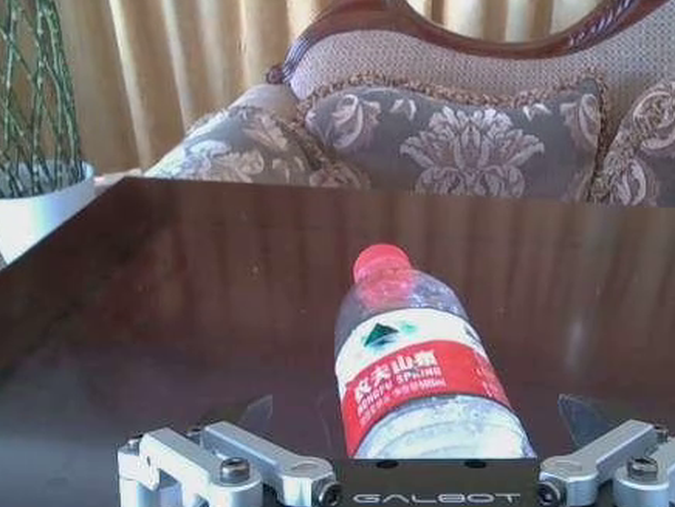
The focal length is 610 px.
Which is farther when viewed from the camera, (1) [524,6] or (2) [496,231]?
(1) [524,6]

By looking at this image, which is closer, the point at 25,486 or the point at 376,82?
the point at 25,486

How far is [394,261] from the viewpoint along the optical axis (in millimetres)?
317

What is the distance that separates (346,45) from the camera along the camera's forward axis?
5.068 ft

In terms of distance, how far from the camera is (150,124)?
2389mm

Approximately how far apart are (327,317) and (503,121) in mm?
1123

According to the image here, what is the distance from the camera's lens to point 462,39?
5.047 ft

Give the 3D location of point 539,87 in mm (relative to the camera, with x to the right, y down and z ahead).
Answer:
(487, -399, 1436)

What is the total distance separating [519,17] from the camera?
1.97 m

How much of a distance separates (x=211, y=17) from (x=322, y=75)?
842 mm

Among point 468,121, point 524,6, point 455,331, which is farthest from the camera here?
point 524,6

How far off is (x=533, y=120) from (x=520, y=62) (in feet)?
0.70

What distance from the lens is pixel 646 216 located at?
44.7 centimetres

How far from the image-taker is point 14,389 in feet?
1.04

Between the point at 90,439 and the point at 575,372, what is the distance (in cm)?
23.5

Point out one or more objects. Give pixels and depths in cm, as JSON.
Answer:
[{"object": "bottle", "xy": [414, 369], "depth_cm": 21.4}]

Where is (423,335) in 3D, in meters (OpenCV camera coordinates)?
(0.033, 0.032, 0.232)

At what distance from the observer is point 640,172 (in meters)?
1.28
